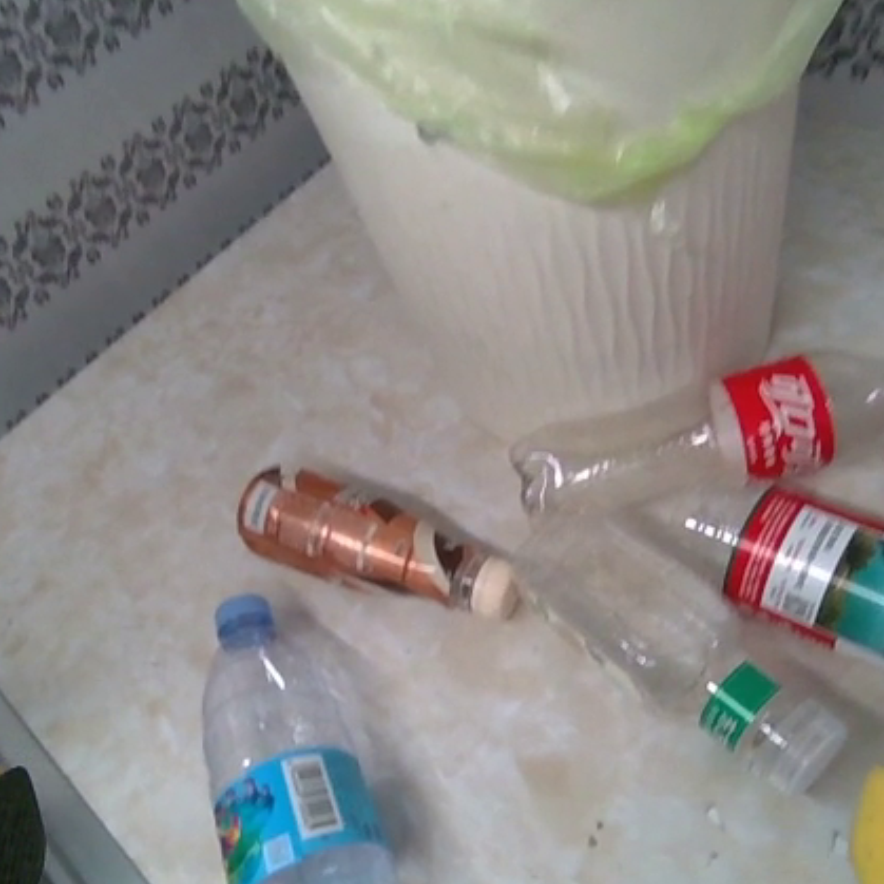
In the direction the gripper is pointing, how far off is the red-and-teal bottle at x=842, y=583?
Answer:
The red-and-teal bottle at x=842, y=583: 23.2 cm.
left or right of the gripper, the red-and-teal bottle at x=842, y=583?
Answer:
It's right for the red-and-teal bottle at x=842, y=583.
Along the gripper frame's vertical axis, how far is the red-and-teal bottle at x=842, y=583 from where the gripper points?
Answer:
It's 11.4 cm down in the gripper's frame.
